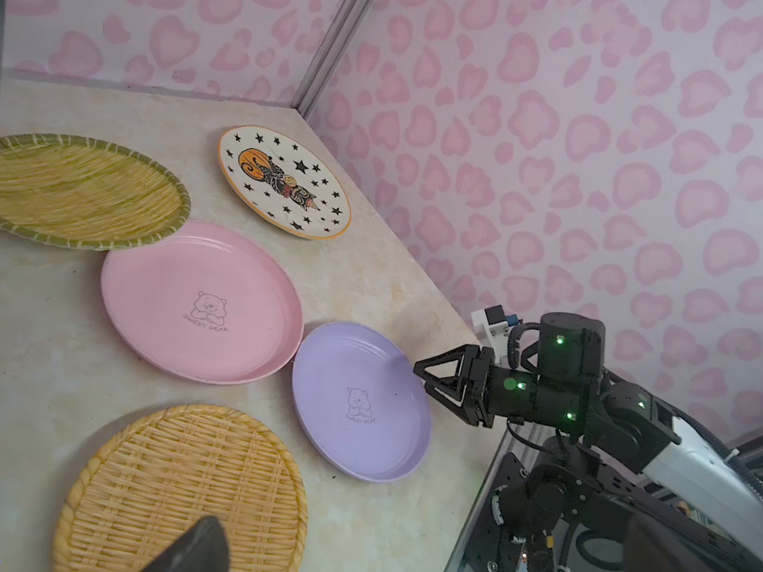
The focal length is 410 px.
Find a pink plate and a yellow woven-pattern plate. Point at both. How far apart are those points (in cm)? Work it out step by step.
Pink plate: at (203, 305), depth ≈ 44.4 cm
Yellow woven-pattern plate: at (195, 463), depth ≈ 34.8 cm
Gap in the image plane ≈ 13.4 cm
Depth gap = 44.4 - 34.8 = 9.6 cm
Distance = √(gap in the image plane² + depth gap²) = √(13.4² + 9.6²) = 16.5 cm
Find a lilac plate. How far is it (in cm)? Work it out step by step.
Position in the image: (361, 399)
Edges: (323, 325), (399, 477)
Apparent size = √((399 - 323)² + (477 - 325)²) = 170 px
Actual size ≈ 19.7 cm
Distance from the camera = focal length · actual size / apparent size = 410 · 19.7 / 170 = 47.5 cm
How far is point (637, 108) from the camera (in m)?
0.642
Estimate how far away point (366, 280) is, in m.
0.671
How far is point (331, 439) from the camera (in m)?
0.458
